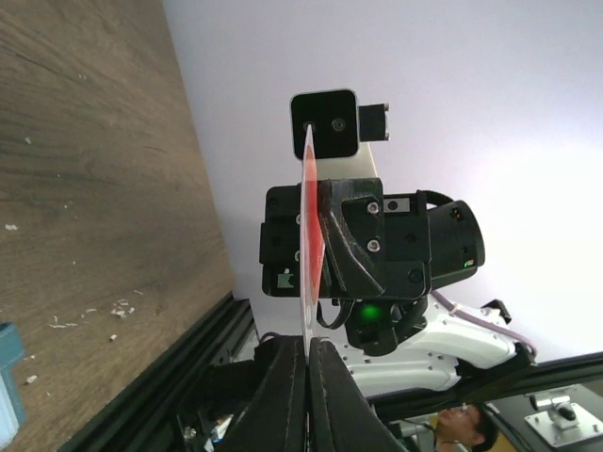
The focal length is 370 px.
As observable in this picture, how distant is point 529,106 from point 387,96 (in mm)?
282

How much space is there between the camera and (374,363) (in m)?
0.459

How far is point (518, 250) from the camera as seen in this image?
2.484 ft

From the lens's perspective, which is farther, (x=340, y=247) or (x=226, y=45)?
(x=226, y=45)

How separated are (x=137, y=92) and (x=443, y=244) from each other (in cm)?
45.3

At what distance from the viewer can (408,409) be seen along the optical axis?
2.300 ft

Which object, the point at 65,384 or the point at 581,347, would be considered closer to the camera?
the point at 65,384

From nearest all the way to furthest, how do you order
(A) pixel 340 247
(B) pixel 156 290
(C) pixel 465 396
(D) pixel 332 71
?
(A) pixel 340 247
(B) pixel 156 290
(C) pixel 465 396
(D) pixel 332 71

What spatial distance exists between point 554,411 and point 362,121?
2.535 ft

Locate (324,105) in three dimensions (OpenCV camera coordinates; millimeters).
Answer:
(12, -76, 227)

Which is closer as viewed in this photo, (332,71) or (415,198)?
(415,198)

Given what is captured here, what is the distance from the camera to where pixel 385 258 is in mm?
219

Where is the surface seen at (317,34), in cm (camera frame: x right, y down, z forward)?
(2.4, -39.5, 74.3)

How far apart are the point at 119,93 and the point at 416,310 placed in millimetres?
429

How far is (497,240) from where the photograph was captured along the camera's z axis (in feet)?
2.484

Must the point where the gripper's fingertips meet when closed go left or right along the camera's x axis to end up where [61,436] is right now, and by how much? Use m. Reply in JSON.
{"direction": "left", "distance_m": 0.172}

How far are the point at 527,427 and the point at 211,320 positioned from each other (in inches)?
24.48

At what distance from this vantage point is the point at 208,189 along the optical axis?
716mm

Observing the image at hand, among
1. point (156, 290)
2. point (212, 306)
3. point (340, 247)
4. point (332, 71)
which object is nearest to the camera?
point (340, 247)

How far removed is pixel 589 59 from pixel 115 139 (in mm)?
862

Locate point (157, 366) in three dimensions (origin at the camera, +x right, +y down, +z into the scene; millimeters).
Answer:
(-160, 149, 398)

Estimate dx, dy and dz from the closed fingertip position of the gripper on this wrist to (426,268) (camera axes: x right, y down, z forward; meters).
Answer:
(0.068, -0.012, 0.114)

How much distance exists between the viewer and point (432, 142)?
74.6cm

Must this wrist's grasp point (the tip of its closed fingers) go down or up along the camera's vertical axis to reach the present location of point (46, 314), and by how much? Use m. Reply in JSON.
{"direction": "down", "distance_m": 0.028}

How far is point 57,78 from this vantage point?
1.131ft

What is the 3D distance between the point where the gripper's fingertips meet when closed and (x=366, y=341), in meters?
0.241

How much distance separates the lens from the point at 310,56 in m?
0.746
